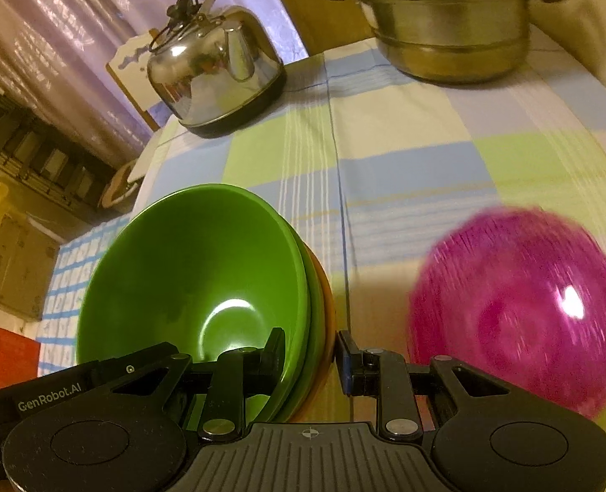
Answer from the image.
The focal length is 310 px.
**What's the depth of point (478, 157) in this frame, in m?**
0.301 m

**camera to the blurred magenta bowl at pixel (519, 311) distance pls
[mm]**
208 mm

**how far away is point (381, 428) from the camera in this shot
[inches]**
2.2 in

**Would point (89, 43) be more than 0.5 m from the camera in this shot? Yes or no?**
Yes

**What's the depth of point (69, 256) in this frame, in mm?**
1191 mm

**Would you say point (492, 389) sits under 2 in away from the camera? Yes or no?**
No

